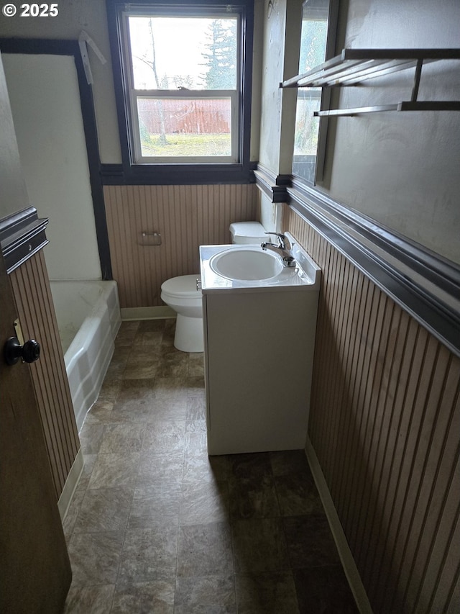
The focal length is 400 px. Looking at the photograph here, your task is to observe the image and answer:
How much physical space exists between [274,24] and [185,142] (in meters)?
0.99

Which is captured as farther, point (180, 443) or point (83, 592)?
point (180, 443)

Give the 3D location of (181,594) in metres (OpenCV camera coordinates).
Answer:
(-0.16, 0.97, 1.36)

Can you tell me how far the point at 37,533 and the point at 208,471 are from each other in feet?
2.81

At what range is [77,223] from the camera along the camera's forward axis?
2.98 metres

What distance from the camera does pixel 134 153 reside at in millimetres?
2906

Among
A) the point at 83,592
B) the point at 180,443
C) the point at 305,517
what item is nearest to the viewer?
the point at 83,592

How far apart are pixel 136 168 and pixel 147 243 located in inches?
21.6

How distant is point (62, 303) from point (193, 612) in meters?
2.36

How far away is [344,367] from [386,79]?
90cm

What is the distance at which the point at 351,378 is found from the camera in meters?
1.38

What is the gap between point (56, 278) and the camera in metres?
3.13

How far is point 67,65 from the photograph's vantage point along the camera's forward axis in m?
2.58

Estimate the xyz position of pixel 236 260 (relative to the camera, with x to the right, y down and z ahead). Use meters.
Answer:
(0.04, -0.25, 2.15)

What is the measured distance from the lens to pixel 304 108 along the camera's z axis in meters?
1.84

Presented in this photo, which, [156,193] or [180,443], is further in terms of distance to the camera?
[156,193]

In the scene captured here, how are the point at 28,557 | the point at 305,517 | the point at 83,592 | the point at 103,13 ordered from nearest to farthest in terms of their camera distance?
the point at 28,557 → the point at 83,592 → the point at 305,517 → the point at 103,13

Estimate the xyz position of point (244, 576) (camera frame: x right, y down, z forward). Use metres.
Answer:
(0.05, 0.95, 1.42)

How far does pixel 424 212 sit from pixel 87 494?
1.68 m

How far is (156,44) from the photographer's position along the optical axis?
8.73ft

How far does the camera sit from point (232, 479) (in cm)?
182

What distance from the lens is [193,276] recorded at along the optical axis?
3.01 metres

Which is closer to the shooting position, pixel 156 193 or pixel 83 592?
pixel 83 592
